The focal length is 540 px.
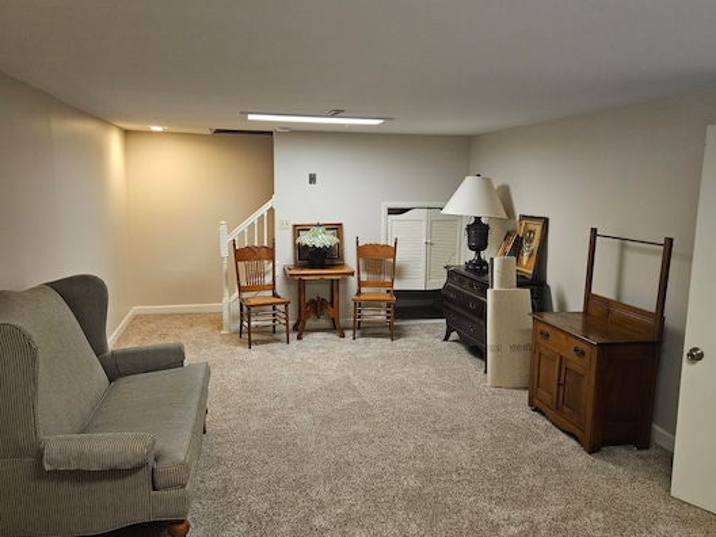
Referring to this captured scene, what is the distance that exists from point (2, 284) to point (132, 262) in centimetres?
386

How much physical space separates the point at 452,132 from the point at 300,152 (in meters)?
1.64

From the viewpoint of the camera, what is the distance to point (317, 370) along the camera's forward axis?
15.4 ft

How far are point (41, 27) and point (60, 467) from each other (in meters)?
1.66

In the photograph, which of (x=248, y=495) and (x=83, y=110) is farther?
(x=83, y=110)

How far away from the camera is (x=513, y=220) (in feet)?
17.5

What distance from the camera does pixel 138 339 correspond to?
5.62 metres

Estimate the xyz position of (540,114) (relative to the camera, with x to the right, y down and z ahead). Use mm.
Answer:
(1414, -1193, 4147)

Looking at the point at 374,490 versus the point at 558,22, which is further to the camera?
the point at 374,490

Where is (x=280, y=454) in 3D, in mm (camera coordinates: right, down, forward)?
(-460, 1102, 3193)

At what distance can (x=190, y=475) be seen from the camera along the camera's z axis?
234cm

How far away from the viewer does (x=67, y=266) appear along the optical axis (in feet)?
13.0

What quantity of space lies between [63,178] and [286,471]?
8.66 feet

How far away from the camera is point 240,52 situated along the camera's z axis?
7.41 ft

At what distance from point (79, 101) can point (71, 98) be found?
125 millimetres

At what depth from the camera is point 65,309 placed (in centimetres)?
299

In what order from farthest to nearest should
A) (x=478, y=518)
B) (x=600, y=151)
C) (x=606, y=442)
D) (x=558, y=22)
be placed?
(x=600, y=151)
(x=606, y=442)
(x=478, y=518)
(x=558, y=22)

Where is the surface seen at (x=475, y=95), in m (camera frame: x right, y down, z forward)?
(0.72, -1.05, 3.27)

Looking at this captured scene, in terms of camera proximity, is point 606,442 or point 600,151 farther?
point 600,151

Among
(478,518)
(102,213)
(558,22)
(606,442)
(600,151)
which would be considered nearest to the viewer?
(558,22)

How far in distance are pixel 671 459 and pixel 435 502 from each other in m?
1.54

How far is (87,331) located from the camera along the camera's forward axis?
10.6ft

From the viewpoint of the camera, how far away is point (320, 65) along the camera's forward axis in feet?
8.20
